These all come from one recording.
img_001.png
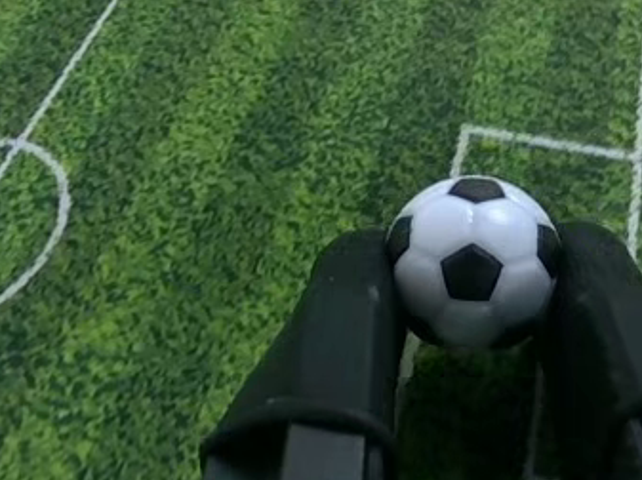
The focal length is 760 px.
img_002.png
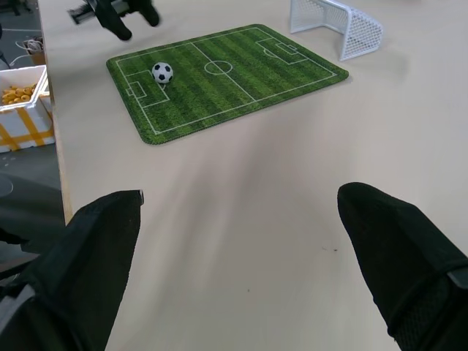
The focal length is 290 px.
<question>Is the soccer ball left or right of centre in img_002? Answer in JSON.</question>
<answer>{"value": "left"}</answer>
